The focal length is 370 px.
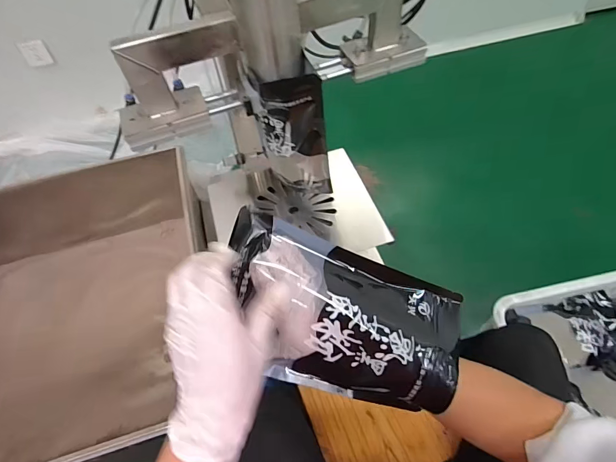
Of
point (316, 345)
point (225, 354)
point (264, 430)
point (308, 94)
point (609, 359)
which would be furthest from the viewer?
point (609, 359)

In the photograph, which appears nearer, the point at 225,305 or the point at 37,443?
the point at 225,305

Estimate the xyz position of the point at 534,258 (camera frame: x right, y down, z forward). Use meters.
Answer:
(0.524, 0.063, 0.856)

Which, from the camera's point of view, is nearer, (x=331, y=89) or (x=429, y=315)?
(x=429, y=315)

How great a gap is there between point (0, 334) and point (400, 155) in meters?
1.30

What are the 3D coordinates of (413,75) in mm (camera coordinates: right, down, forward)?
(334, -494, 1173)

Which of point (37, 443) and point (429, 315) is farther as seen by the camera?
point (37, 443)

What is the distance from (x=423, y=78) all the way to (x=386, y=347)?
1.03 metres

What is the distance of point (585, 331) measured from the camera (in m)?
0.68

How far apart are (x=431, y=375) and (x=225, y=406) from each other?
207 millimetres

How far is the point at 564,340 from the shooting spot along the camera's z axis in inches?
26.36

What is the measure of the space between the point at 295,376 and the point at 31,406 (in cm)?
95.5

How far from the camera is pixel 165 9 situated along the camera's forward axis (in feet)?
2.56

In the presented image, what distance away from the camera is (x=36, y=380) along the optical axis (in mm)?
986

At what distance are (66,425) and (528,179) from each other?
1313 mm

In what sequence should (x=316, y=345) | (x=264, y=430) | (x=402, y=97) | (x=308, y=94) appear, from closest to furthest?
1. (x=316, y=345)
2. (x=264, y=430)
3. (x=308, y=94)
4. (x=402, y=97)

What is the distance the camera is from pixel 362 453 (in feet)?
1.79

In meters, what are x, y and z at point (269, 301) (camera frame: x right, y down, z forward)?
(-0.031, 0.057, 0.296)

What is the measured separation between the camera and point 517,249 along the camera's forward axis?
88.4cm

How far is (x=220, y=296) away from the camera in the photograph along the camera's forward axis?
0.27 metres

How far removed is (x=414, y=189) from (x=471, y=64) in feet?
1.29

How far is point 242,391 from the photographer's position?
27.0 centimetres

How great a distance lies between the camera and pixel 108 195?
1.13 metres
